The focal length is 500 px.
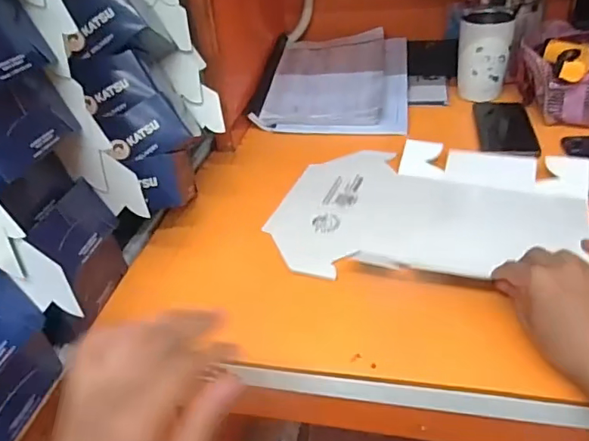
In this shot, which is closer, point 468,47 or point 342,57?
point 468,47

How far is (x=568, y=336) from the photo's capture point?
0.365 meters

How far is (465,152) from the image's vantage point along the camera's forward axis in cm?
68.9

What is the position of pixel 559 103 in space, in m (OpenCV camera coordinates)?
(0.376, -0.166, 0.718)

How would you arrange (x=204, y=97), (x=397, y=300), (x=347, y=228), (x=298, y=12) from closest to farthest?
(x=397, y=300) → (x=347, y=228) → (x=204, y=97) → (x=298, y=12)

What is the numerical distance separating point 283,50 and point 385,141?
36.0 centimetres

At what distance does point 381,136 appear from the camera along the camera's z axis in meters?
0.744

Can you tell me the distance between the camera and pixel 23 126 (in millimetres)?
395

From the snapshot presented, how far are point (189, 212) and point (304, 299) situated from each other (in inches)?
8.90

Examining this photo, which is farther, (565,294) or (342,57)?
(342,57)

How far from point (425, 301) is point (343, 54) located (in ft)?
2.008

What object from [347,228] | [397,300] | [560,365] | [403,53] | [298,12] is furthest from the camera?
[298,12]

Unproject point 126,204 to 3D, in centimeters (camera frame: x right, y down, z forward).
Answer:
(-16.8, -1.6, 50.1)

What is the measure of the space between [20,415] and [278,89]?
62.0cm

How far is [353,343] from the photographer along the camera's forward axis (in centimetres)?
44.4

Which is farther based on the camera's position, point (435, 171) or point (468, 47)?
point (468, 47)

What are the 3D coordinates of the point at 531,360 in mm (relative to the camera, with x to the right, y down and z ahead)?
(183, 108, 390)

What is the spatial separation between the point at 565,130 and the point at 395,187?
28.2 cm

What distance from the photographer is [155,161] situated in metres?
0.551

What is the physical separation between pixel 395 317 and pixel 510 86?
1.772 feet

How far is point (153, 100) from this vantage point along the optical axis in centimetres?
53.7

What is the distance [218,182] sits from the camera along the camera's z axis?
2.275 ft

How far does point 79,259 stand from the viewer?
463 mm
